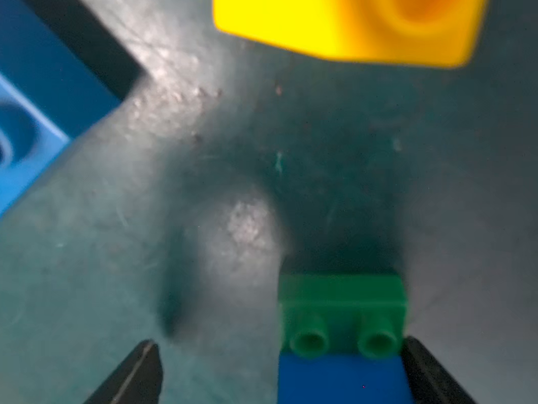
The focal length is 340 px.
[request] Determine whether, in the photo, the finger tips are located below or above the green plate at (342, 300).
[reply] In the photo, the finger tips are below the green plate at (342, 300).
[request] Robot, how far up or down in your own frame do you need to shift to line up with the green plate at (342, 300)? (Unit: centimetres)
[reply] Looking through the wrist camera, the vertical separation between the gripper's forward line and the green plate at (342, 300) is 2.5 cm up.
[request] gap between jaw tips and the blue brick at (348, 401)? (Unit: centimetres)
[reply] The distance separating the blue brick at (348, 401) from the fingertips is 2.6 cm.
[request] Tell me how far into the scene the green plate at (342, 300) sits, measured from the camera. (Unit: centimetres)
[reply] Seen from the camera, the green plate at (342, 300) lies at a depth of 8.1 cm.
